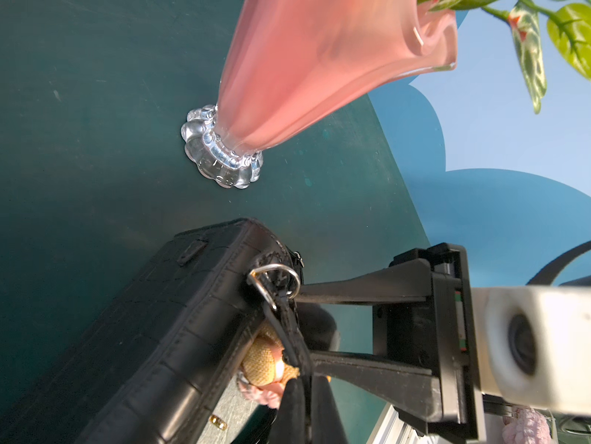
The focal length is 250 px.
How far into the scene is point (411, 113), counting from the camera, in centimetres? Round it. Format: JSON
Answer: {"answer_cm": 52}
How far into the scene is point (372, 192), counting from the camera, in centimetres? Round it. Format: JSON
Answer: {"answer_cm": 45}
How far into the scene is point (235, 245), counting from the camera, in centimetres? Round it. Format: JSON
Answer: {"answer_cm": 13}
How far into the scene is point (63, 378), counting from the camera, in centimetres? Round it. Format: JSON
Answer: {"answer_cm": 14}
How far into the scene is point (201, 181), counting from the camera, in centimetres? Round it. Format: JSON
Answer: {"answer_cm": 26}
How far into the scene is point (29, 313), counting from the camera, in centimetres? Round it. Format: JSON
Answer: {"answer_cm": 17}
